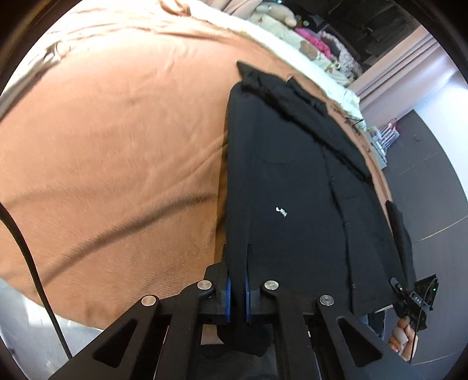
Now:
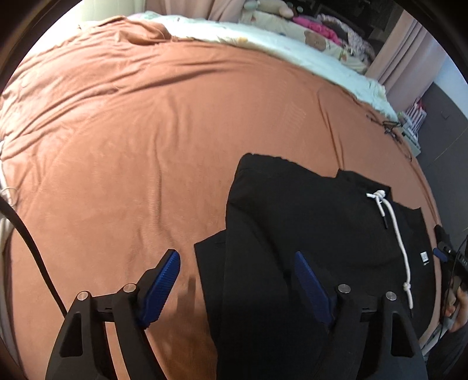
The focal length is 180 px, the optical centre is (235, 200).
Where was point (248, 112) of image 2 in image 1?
[231, 61]
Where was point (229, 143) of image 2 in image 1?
[215, 65]
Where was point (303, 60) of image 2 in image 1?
[287, 56]
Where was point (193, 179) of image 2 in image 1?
[191, 67]
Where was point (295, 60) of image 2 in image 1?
[280, 54]
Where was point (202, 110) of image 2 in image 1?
[203, 51]
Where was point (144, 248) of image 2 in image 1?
[156, 75]
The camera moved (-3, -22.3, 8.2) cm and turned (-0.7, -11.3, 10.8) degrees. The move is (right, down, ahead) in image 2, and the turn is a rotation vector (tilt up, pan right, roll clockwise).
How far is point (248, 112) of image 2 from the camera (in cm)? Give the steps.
Match in image 1: (231, 61)
Lens distortion: too large to triangulate
Depth: about 29.2 cm
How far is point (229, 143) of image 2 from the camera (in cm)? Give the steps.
Match in image 1: (215, 65)
Lens distortion: too large to triangulate
Depth: about 24.2 cm
